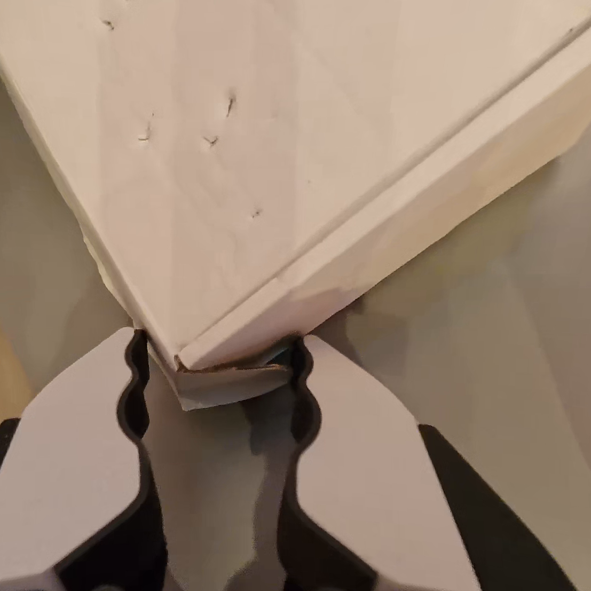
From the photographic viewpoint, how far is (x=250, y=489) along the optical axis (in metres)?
0.149

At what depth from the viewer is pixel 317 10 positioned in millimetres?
107

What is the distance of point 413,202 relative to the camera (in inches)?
3.80

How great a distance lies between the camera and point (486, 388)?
0.443 ft

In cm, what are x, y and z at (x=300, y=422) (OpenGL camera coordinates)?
(0.0, -3.1, -10.0)

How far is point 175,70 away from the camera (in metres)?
0.117

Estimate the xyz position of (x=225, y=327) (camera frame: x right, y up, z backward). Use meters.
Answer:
(-0.018, -0.009, -0.102)

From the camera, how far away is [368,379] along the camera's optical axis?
0.353 feet

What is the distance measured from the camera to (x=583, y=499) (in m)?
0.124

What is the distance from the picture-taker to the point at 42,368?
0.606 ft

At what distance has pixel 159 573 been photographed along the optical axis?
15.2 centimetres

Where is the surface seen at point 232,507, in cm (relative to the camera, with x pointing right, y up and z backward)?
(-2.4, -8.2, -14.9)
